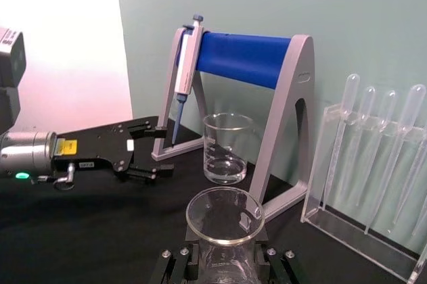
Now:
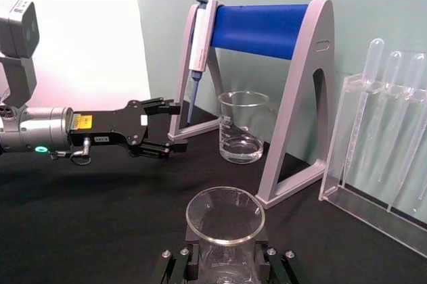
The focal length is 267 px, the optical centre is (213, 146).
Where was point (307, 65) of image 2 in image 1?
[290, 94]
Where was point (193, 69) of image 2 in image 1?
[178, 91]
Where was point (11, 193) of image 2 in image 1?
out of view
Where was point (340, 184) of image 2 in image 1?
[321, 206]
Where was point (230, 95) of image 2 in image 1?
[214, 116]
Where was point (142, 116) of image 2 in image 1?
[128, 141]
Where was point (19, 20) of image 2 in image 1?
[8, 52]
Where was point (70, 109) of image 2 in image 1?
[53, 133]
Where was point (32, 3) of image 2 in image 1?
[20, 33]
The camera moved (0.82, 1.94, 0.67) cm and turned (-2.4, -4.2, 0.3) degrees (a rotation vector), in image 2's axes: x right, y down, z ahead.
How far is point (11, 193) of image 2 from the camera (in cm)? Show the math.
Same point in image 1: out of view, so can't triangulate
Depth ≈ 42.8 cm
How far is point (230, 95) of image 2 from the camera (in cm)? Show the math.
Same point in image 1: (214, 116)
Lens distortion: small
With the camera's turn undone = (214, 116) rotated by (2.4, 4.2, -0.3) degrees = (233, 104)
Shift in y = 104 - 95 = 9 px, too small to triangulate
Depth ≈ 52.5 cm
